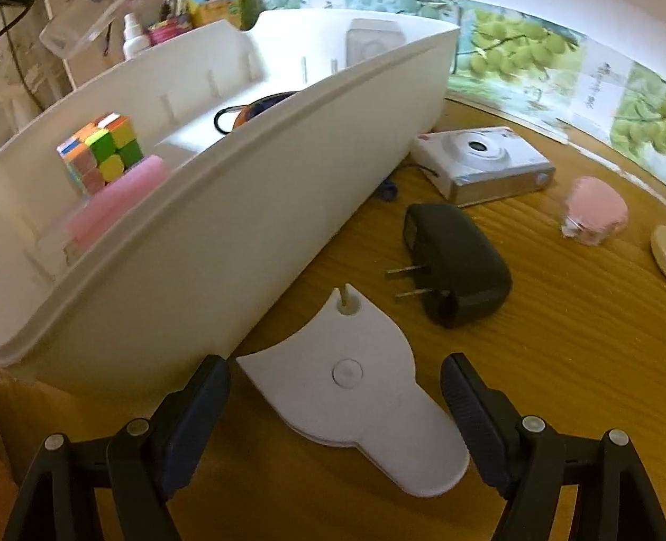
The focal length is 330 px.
How much further away from here is point x=172, y=42 than point x=343, y=384 in centimeters?
Around 9.3 cm, I think.

Is point x=555, y=349 less than 30 cm out from the lens?
Yep

How far off is point x=376, y=358 from whoever took this picture in centimeters?
It's about 13.3 cm away.

